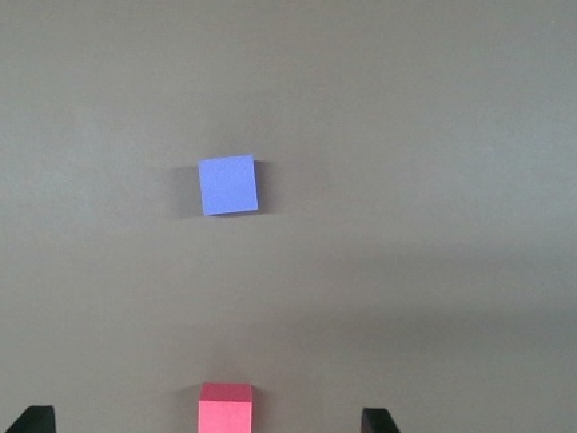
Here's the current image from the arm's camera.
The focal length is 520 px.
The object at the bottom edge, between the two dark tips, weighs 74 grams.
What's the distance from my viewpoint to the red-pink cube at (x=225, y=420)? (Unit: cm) 56.9 cm
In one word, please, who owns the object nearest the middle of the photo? Unknown
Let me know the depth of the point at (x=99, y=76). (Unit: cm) 60.8 cm
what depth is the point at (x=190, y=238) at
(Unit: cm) 62.0 cm
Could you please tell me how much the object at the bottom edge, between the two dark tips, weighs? It weighs 74 grams.
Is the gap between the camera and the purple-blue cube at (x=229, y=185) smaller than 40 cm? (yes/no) no
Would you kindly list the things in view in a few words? Blue cube, red-pink cube, two dark gripper tips, grey surface
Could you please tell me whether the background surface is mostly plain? Yes, the background surface is mostly plain.
